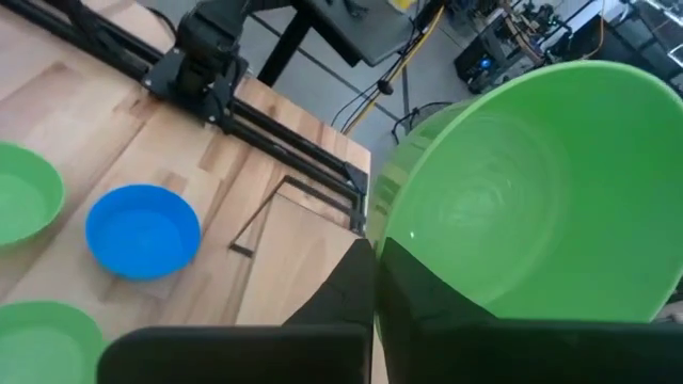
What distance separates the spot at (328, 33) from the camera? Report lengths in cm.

79.0 cm.

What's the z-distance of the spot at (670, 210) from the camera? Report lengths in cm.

12.7 cm.

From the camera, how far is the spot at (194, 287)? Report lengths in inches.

17.3 in.

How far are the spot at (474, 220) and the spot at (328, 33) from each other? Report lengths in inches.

29.3 in.

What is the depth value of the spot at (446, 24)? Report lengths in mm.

5570 mm.

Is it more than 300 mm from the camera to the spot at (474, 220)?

Nope.

